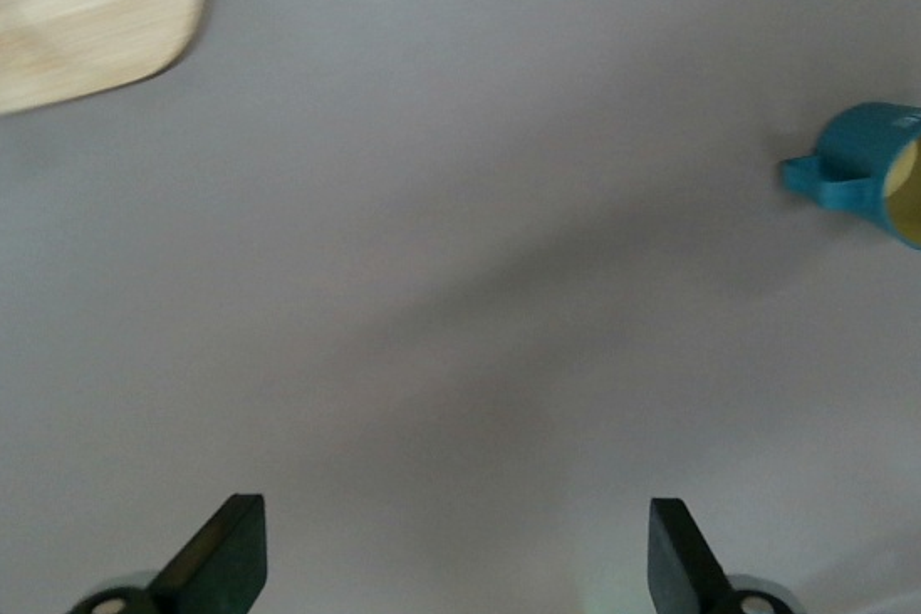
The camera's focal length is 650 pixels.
gripper pushed 50 cm where it points... still short of the cup handle at column 802, row 173? Answer: no
sideways + vertical offset from gripper axis to the cup handle at column 802, row 173
No need to be exact. Answer: right 21 cm, up 10 cm
